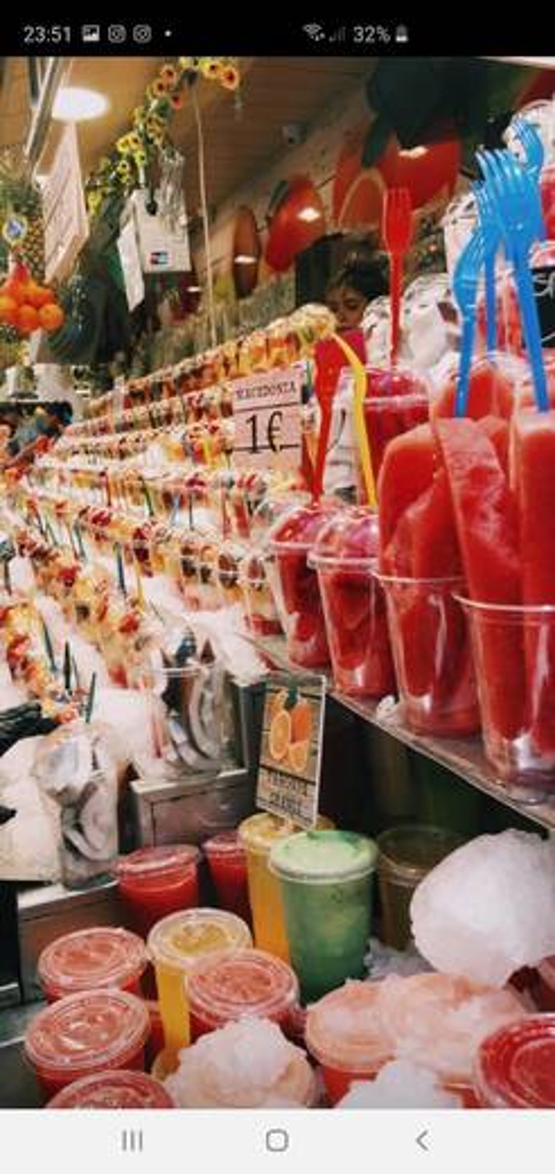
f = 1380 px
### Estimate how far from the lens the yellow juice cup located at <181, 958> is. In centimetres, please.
It's 103.8 centimetres away.

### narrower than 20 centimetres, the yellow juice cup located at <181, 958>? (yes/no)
yes

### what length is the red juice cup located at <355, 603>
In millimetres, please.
Roughly 127 millimetres at its longest.

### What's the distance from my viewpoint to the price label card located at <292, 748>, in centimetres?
Looks like 109.6 centimetres.

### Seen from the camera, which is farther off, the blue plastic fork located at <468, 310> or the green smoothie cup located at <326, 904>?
The green smoothie cup is the more distant one.

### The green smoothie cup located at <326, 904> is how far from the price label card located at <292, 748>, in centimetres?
About 13.6 centimetres apart.

